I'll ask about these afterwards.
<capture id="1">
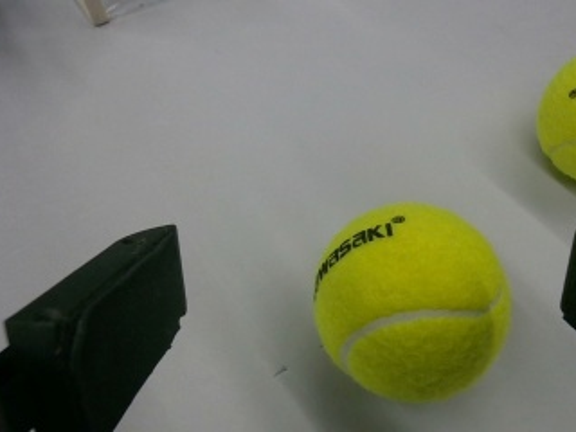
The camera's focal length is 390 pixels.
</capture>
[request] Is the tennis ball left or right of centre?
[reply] Right.
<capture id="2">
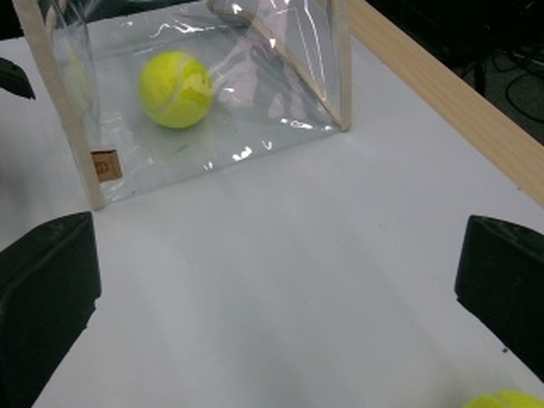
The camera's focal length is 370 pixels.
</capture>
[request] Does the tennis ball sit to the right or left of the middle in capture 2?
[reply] Left.
